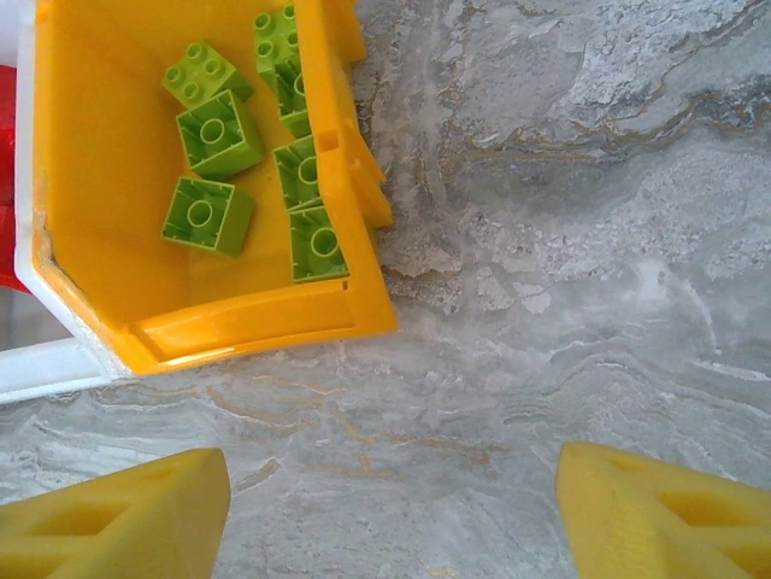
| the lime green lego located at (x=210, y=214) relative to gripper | 9 cm to the left, 1 cm up, 15 cm forward. |
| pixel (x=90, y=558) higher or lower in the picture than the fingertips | Lower. |
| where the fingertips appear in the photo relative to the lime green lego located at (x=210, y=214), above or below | Below. |
